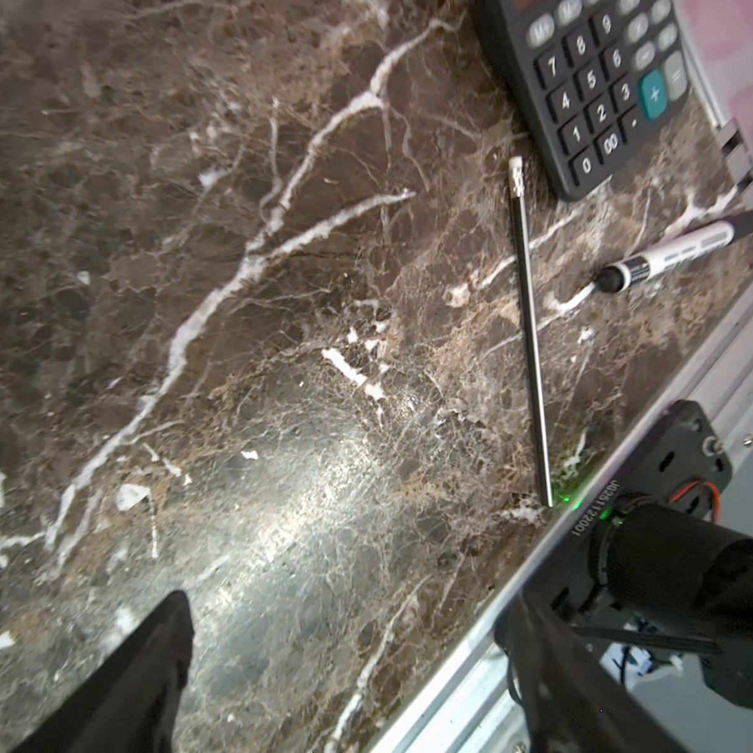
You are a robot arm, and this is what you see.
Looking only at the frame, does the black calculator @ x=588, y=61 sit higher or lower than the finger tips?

In the frame, the black calculator @ x=588, y=61 appears higher than the finger tips.

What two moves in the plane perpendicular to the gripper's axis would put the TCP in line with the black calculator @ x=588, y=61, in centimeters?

Move 12.6 centimeters to the right and 12.7 centimeters up.

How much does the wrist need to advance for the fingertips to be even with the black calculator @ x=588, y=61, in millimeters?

Still 208 millimeters.

